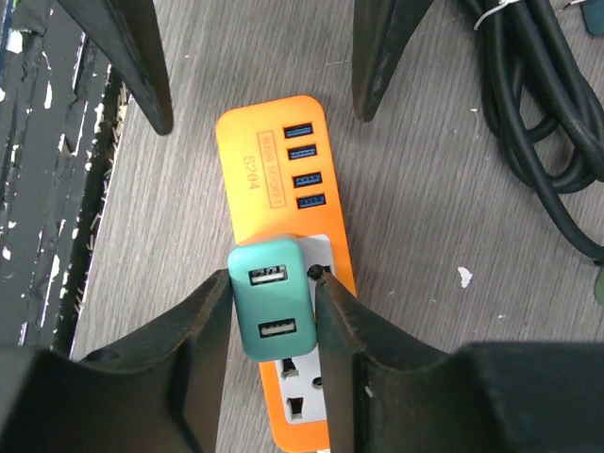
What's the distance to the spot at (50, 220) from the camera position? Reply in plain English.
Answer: It's about 8.4 inches away.
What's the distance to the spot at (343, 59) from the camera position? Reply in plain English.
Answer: It's about 8.1 inches away.
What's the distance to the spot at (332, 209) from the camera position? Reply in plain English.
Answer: It's about 7.1 inches away.
